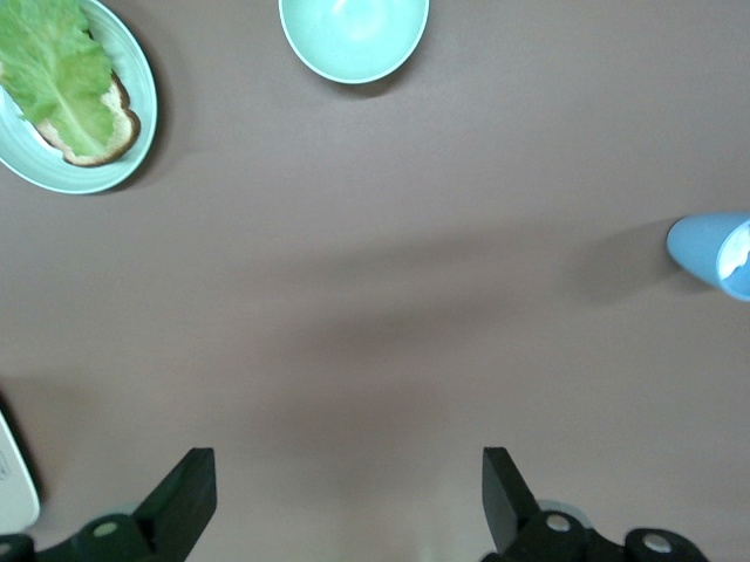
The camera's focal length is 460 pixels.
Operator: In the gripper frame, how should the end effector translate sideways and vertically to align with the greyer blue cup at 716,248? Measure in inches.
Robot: 12.5 in to the right; 2.9 in up
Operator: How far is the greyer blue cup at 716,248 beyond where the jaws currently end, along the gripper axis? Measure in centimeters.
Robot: 25.3 cm
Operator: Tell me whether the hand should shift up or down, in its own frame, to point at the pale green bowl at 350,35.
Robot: up
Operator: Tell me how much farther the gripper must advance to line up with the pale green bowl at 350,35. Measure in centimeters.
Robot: 31.2 cm
